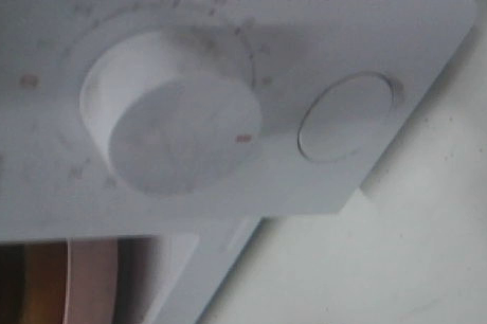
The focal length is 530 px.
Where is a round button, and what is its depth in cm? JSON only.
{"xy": [346, 115], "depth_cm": 16.8}
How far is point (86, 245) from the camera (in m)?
0.245
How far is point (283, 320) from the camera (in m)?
0.268
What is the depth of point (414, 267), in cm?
20.7
